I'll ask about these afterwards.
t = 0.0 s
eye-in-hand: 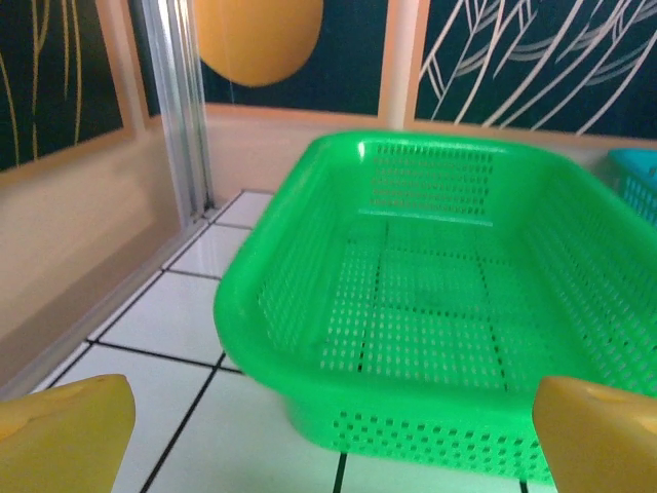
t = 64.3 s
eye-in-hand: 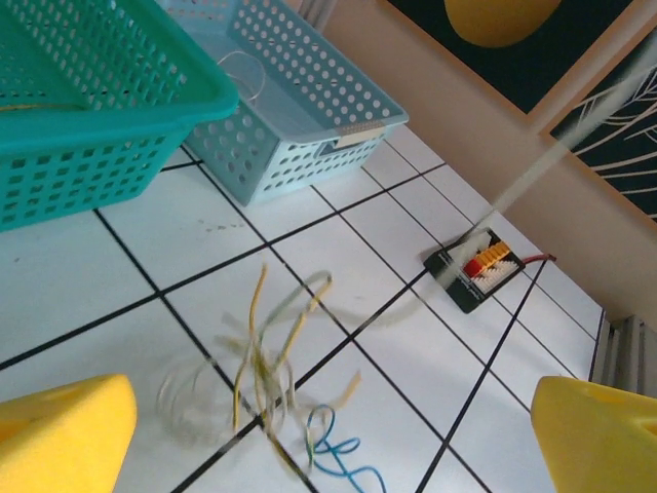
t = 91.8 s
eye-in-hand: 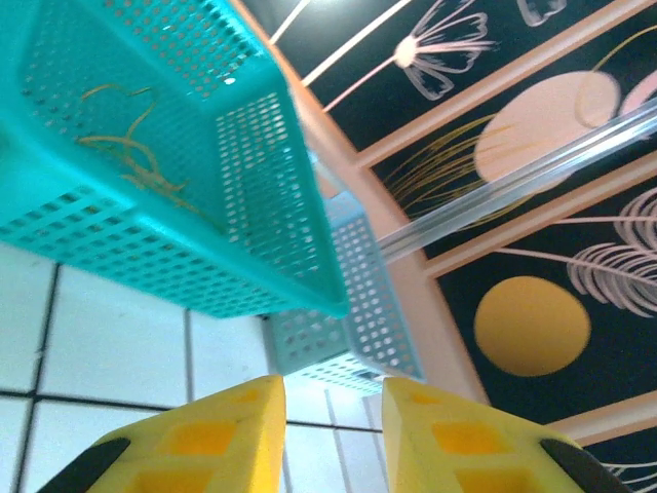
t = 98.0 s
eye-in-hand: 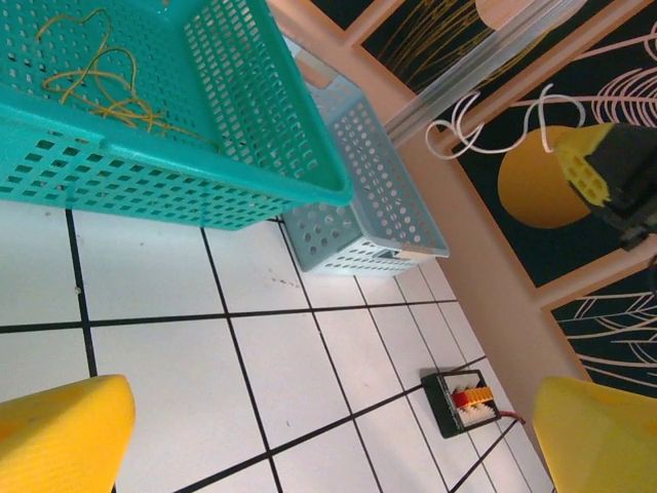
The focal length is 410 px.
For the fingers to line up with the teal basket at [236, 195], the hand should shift 0.063 meters to the left.
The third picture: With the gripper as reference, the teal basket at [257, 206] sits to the left.
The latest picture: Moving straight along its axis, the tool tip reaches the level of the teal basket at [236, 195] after 0.189 meters.
